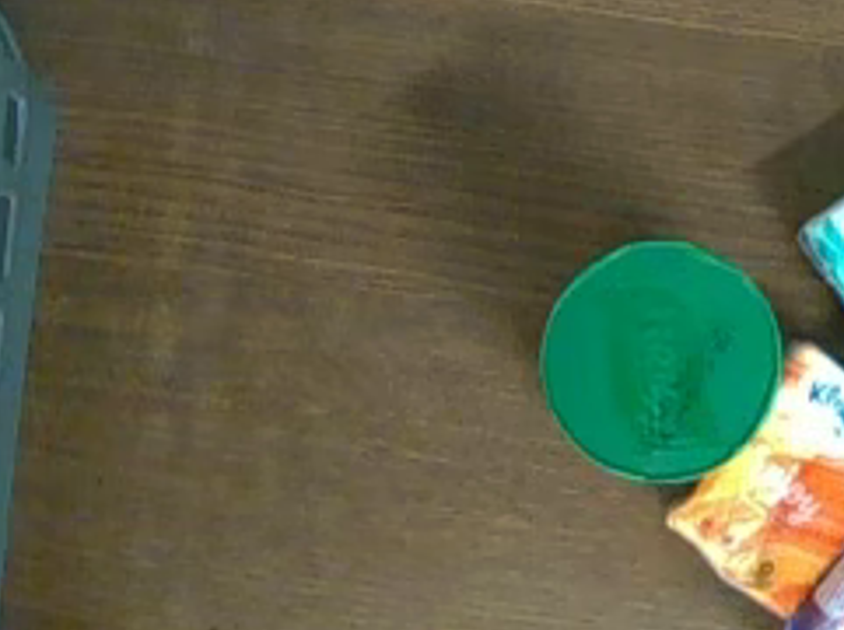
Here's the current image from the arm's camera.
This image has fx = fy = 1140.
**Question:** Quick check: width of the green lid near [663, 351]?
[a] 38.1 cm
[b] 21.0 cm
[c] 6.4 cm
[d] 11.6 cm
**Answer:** [c] 6.4 cm

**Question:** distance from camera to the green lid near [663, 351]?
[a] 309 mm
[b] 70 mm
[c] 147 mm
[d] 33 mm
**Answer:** [a] 309 mm

